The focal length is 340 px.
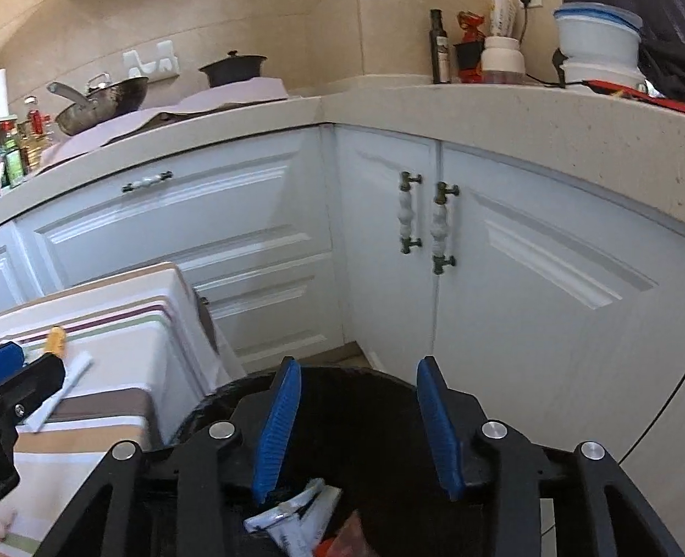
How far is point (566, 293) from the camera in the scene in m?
0.253

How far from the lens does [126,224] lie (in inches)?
25.42

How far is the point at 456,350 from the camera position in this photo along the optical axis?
0.466m

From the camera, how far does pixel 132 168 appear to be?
0.595 metres

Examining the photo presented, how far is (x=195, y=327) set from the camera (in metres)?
0.409

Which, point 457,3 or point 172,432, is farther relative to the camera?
point 457,3

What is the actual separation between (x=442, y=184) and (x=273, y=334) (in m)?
0.691

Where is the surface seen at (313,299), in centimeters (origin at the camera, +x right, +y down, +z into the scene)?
(-8.0, 5.7, 91.4)

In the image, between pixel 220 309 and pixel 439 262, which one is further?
pixel 220 309

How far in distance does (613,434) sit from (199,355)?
46.8 centimetres

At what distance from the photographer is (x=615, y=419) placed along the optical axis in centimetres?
20.6

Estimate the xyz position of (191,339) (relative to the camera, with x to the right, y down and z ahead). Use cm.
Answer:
(-18.5, 7.3, 38.1)

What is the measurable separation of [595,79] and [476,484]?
25.42 inches

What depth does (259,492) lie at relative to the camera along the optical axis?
63 mm

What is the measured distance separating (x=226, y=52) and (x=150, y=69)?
286 mm

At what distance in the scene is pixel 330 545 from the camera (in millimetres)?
292

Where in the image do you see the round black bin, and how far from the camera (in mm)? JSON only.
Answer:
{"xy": [386, 441], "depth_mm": 322}

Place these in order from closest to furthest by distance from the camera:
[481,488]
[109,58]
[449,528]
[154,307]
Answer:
[481,488]
[449,528]
[154,307]
[109,58]
